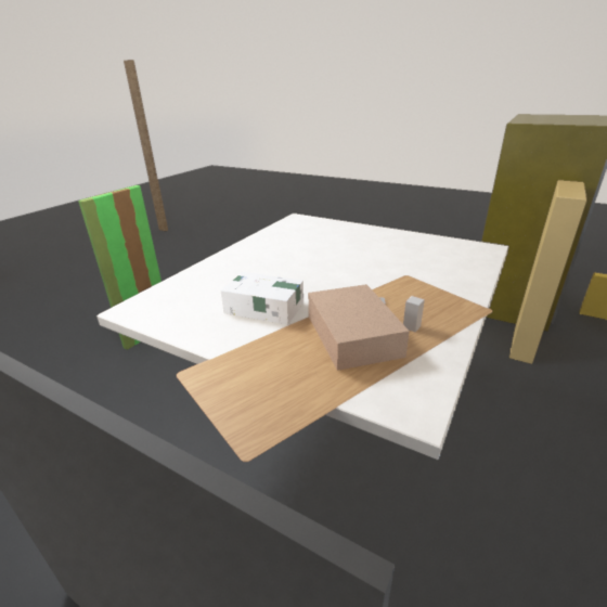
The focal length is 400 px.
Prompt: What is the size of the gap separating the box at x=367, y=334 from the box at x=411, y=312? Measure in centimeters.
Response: 4.3 centimeters.

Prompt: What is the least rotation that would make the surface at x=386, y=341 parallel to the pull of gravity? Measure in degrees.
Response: 0 degrees.

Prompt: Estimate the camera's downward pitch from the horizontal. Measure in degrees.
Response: 30 degrees.

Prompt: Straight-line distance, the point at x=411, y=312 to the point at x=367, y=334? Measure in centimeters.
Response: 15.3 centimeters.

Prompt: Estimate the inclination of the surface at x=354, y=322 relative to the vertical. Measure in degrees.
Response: 90 degrees.

